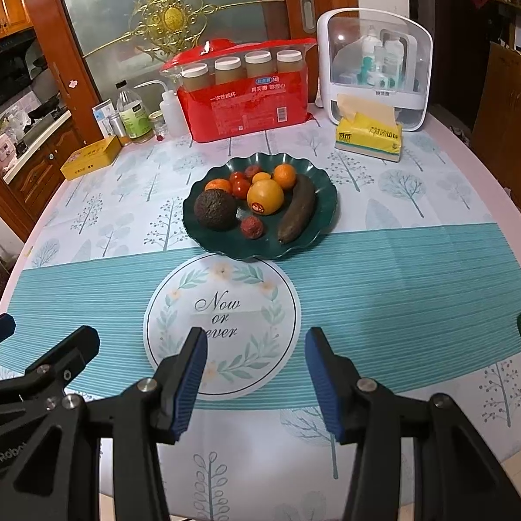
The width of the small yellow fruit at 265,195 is 5.4 cm.
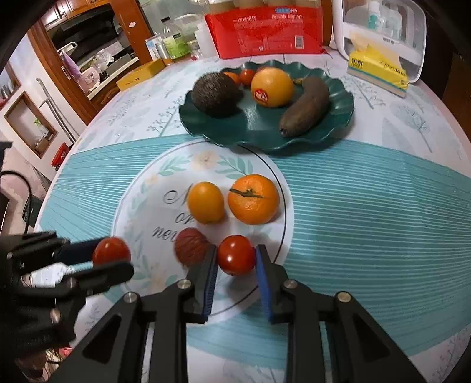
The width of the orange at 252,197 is 3.8 cm.
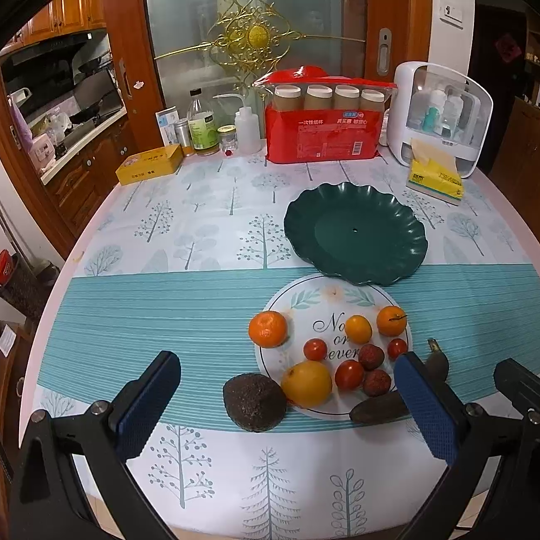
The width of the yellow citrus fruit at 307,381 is 4.9 cm.
